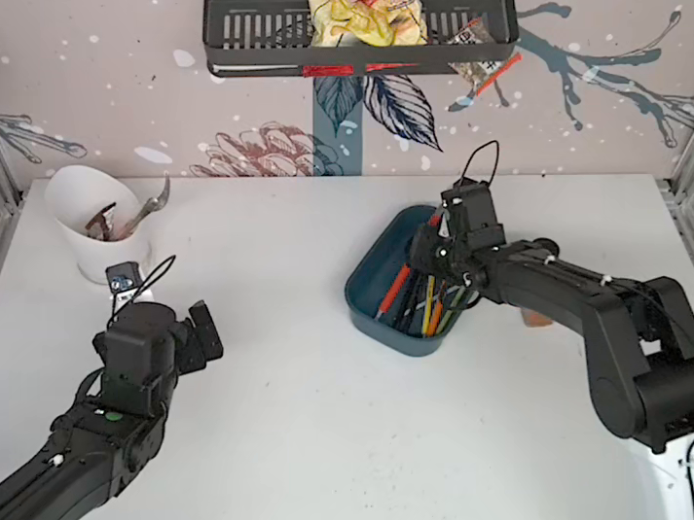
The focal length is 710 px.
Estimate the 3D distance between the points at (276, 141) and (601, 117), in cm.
55.3
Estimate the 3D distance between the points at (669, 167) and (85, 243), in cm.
100.1
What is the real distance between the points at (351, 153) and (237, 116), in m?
0.21
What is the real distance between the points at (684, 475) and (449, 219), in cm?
39.9
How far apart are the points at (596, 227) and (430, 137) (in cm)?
31.7
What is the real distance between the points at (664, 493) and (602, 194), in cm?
71.0
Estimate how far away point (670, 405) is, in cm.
60.7
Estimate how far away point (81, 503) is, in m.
0.57
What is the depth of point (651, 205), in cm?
121.7
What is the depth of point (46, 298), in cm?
109.7
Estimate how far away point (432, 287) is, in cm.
108.2
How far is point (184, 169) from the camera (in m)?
1.26
